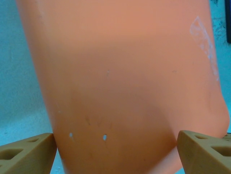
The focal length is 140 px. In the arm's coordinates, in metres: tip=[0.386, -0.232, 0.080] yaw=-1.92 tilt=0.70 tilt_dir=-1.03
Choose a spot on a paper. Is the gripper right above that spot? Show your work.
Paper: pixel (126, 72)
Going straight down, the gripper lands at: (115, 137)
Gap right in the image ~ 0.003 m
Gap up in the image ~ 0.042 m
Image right, in the arm's axes = (cos(yaw), sin(yaw)) = (cos(-1.92), sin(-1.92)) = (-0.342, -0.940)
Image up, in the arm's axes = (-sin(yaw), cos(yaw)) = (0.940, -0.342)
Move = gap right * image right + gap up * image up = 0.003 * (-0.342, -0.940) + 0.042 * (0.940, -0.342) = (0.038, -0.017) m
New position = tip + move = (0.386, -0.232) + (0.038, -0.017) = (0.424, -0.249) m
Length of the move = sqrt(0.038**2 + (-0.017)**2) = 0.042 m
Lined up (within 0.02 m)? 0.042 >= 0.02, so no
